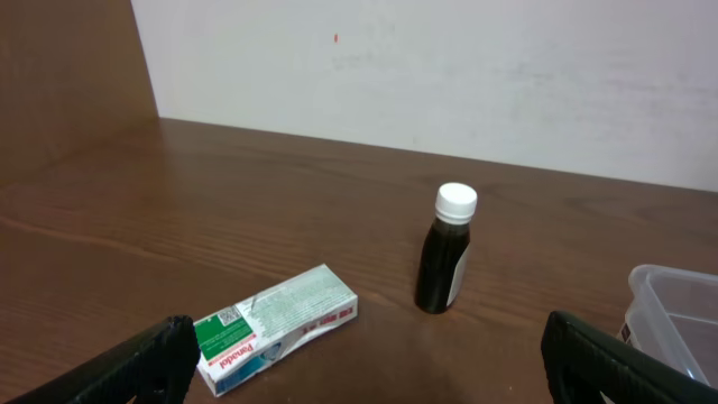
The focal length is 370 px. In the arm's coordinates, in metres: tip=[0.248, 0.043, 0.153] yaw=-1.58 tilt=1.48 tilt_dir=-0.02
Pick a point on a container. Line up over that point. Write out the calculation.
Container: pixel (669, 330)
Going straight down, the gripper lands: below the image
Gap right in the image ≈ 0.163 m
Gap up in the image ≈ 0.060 m
Image right, in the arm's axes = (cos(yaw), sin(yaw)) = (cos(-1.58), sin(-1.58)) = (-0.009, -1.000)
Image up, in the arm's axes = (-sin(yaw), cos(yaw)) = (1.000, -0.009)
Move = gap right × image right + gap up × image up = 0.163 × (-0.009, -1.000) + 0.060 × (1.000, -0.009) = (0.059, -0.164) m
Goal = tip + move = (0.248, 0.043) + (0.059, -0.164) = (0.307, -0.121) m
Length of the move = √(0.059² + (-0.164)²) = 0.174 m
Lined up before the move (within 0.02 m)? 0.174 ≥ 0.02, so no
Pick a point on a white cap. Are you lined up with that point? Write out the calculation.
White cap: pixel (457, 194)
Going straight down, the gripper lands: below the image
Gap right in the image ≈ 0.076 m
Gap up in the image ≈ 0.173 m
Image right, in the arm's axes = (cos(yaw), sin(yaw)) = (cos(-1.58), sin(-1.58)) = (-0.009, -1.000)
Image up, in the arm's axes = (-sin(yaw), cos(yaw)) = (1.000, -0.009)
Move = gap right × image right + gap up × image up = 0.076 × (-0.009, -1.000) + 0.173 × (1.000, -0.009) = (0.172, -0.078) m
Goal = tip + move = (0.248, 0.043) + (0.172, -0.078) = (0.420, -0.035) m
Length of the move = √(0.172² + (-0.078)²) = 0.189 m
Lined up (within 0.02 m)? 0.189 ≥ 0.02, so no
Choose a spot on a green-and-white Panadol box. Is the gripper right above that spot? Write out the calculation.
Green-and-white Panadol box: pixel (252, 332)
Going straight down, the gripper lands: below the image
Gap right in the image ≈ -0.066 m
Gap up in the image ≈ 0.107 m
Image right, in the arm's axes = (cos(yaw), sin(yaw)) = (cos(-1.58), sin(-1.58)) = (-0.009, -1.000)
Image up, in the arm's axes = (-sin(yaw), cos(yaw)) = (1.000, -0.009)
Move = gap right × image right + gap up × image up = -0.066 × (-0.009, -1.000) + 0.107 × (1.000, -0.009) = (0.108, 0.065) m
Goal = tip + move = (0.248, 0.043) + (0.108, 0.065) = (0.356, 0.108) m
Length of the move = √(0.108² + 0.065²) = 0.126 m
Lined up (within 0.02 m)? 0.126 ≥ 0.02, so no
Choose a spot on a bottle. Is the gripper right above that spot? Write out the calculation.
Bottle: pixel (444, 251)
Going straight down, the gripper lands: below the image
Gap right in the image ≈ 0.074 m
Gap up in the image ≈ 0.162 m
Image right, in the arm's axes = (cos(yaw), sin(yaw)) = (cos(-1.58), sin(-1.58)) = (-0.009, -1.000)
Image up, in the arm's axes = (-sin(yaw), cos(yaw)) = (1.000, -0.009)
Move = gap right × image right + gap up × image up = 0.074 × (-0.009, -1.000) + 0.162 × (1.000, -0.009) = (0.161, -0.075) m
Goal = tip + move = (0.248, 0.043) + (0.161, -0.075) = (0.409, -0.032) m
Length of the move = √(0.161² + (-0.075)²) = 0.178 m
Lined up (within 0.02 m)? 0.178 ≥ 0.02, so no
